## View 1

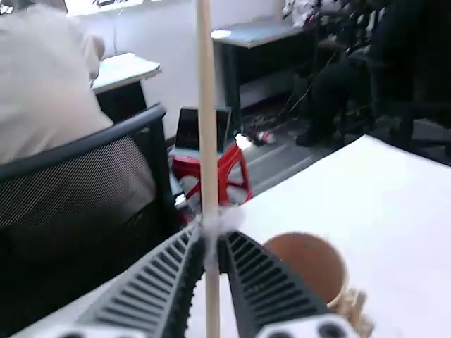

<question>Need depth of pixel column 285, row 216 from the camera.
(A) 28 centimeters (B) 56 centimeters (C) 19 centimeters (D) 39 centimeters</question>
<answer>(B) 56 centimeters</answer>
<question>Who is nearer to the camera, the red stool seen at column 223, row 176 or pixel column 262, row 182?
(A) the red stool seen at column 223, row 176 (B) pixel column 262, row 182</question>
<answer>(A) the red stool seen at column 223, row 176</answer>
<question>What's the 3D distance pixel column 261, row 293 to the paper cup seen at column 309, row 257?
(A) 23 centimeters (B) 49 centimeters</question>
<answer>(A) 23 centimeters</answer>
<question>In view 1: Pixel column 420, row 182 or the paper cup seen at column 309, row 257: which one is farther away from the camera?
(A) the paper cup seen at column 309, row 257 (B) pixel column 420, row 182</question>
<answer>(B) pixel column 420, row 182</answer>
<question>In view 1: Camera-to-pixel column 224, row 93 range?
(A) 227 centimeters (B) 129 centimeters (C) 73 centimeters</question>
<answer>(A) 227 centimeters</answer>
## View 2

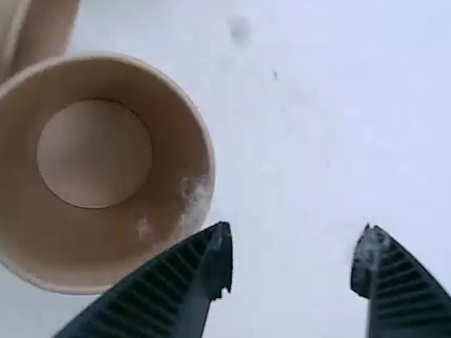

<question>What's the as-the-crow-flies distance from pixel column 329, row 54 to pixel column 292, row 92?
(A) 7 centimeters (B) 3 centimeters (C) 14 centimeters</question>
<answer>(B) 3 centimeters</answer>
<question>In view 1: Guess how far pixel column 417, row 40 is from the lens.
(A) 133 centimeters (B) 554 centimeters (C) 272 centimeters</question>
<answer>(A) 133 centimeters</answer>
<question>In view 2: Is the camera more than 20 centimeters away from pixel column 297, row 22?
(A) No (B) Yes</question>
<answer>(B) Yes</answer>
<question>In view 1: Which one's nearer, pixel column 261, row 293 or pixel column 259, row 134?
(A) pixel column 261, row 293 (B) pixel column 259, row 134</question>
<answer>(A) pixel column 261, row 293</answer>
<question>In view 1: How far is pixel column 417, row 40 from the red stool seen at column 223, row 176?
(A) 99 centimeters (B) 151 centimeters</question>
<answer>(A) 99 centimeters</answer>
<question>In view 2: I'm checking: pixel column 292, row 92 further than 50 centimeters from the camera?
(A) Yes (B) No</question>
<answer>(B) No</answer>
